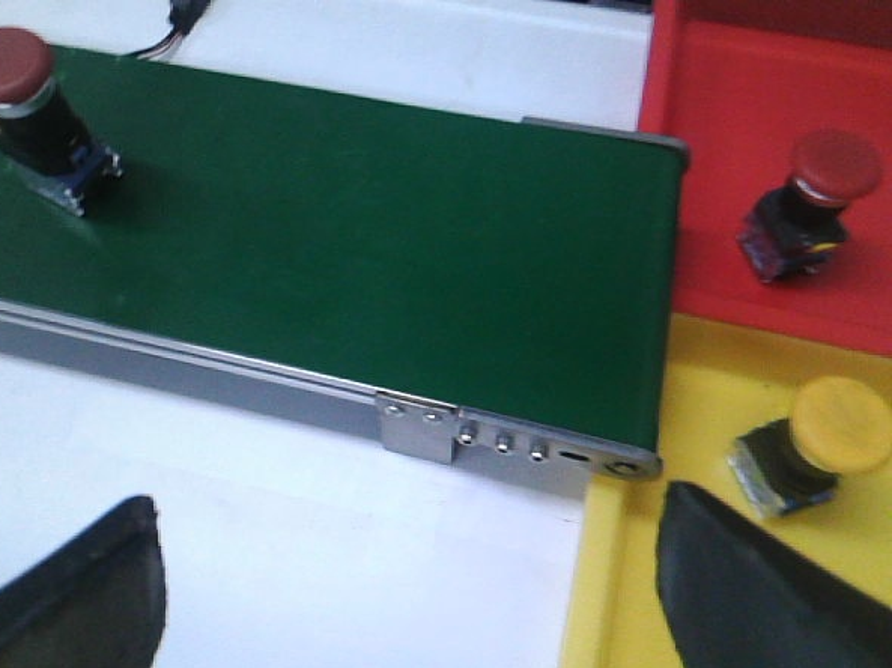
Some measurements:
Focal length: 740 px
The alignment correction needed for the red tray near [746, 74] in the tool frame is 20 cm right and 6 cm up.
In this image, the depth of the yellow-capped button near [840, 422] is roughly 28 cm.
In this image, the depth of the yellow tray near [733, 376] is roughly 37 cm.
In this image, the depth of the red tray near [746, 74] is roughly 46 cm.
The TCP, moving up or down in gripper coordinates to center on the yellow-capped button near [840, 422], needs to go 6 cm down.
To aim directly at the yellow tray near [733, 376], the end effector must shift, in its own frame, down.
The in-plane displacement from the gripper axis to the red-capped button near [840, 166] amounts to 19 cm right and 3 cm up.
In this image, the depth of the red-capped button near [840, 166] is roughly 33 cm.
